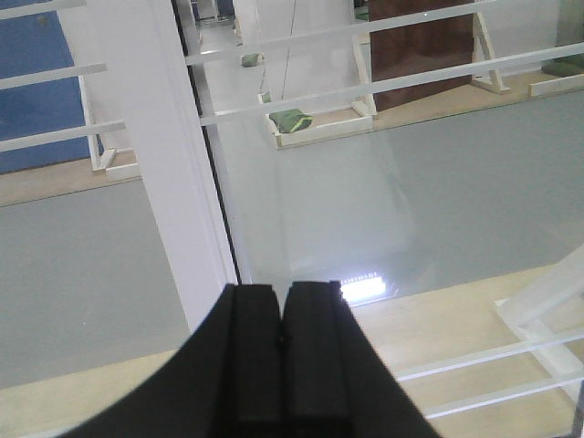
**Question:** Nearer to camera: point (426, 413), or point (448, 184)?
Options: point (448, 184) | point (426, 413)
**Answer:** point (448, 184)

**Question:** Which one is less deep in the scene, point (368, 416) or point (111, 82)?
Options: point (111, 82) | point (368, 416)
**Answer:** point (368, 416)

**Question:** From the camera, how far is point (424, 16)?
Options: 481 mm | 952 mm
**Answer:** 481 mm

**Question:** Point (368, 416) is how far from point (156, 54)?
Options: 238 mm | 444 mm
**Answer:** 444 mm

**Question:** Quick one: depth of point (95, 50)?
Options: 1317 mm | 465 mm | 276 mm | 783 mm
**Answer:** 465 mm

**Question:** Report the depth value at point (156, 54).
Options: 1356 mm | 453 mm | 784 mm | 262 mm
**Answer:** 453 mm

